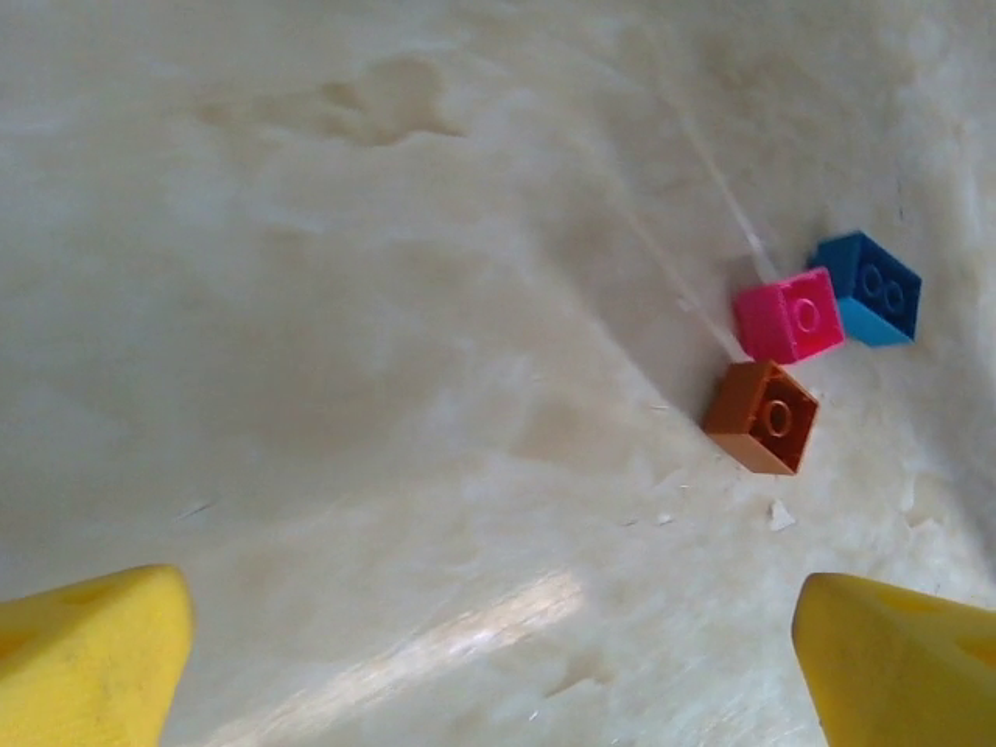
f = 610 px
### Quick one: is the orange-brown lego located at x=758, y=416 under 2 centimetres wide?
no

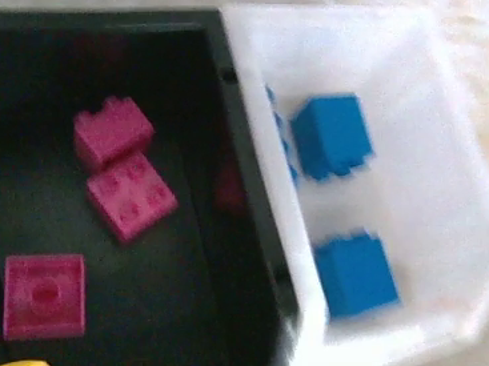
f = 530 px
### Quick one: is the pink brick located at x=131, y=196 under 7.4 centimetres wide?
yes

